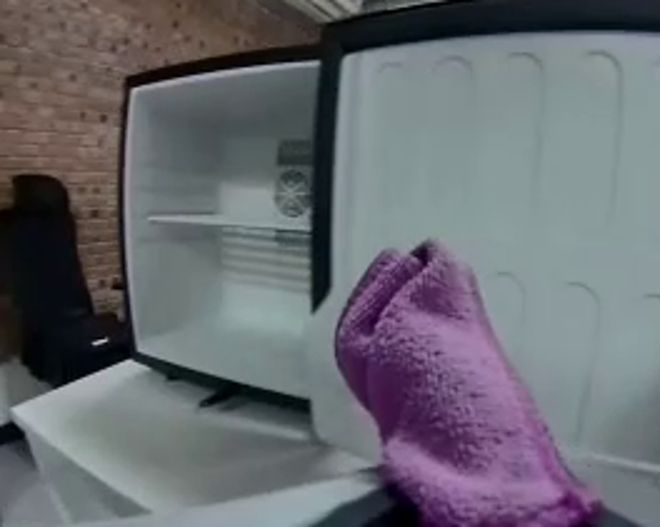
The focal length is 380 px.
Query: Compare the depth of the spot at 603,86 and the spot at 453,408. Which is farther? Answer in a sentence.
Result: The spot at 603,86 sits farther back.
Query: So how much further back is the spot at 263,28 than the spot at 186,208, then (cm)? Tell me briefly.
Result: 175.9 cm more distance.
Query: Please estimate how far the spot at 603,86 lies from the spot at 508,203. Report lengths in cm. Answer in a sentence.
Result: It comes to 11.6 cm.
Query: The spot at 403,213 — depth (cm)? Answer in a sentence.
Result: The camera is 33.4 cm from the spot at 403,213.
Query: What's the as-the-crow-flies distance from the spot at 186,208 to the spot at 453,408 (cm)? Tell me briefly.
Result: Approximately 67.9 cm.
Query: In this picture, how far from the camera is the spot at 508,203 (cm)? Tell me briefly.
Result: Close to 26.9 cm.
